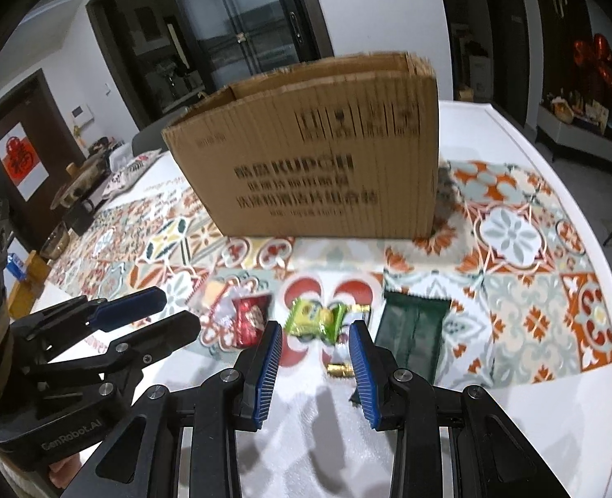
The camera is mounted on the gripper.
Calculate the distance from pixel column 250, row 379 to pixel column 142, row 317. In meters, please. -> 0.114 meters
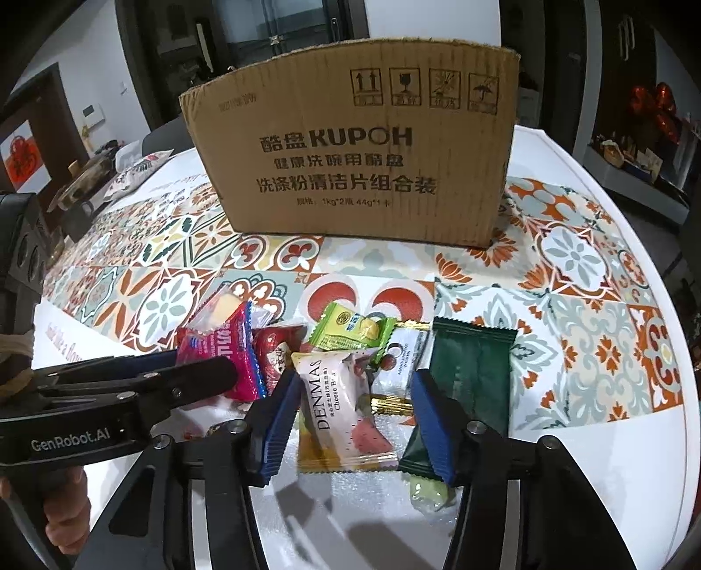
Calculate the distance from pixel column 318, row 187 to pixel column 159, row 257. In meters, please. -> 0.222 meters
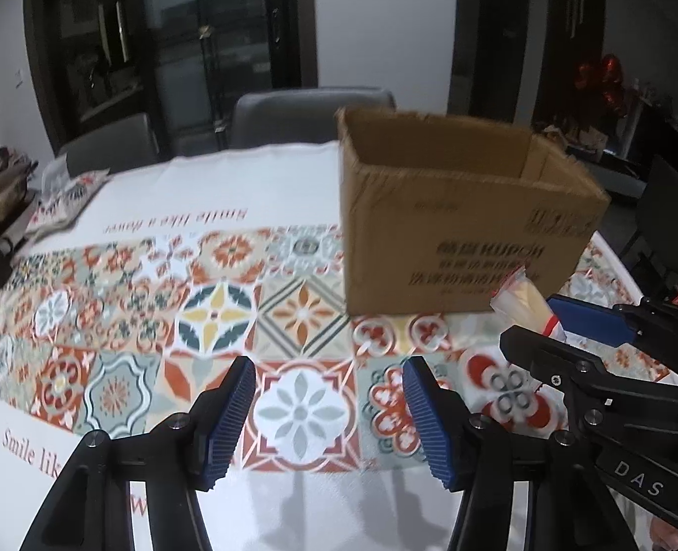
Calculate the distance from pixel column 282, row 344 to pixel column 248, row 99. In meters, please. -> 0.577 meters
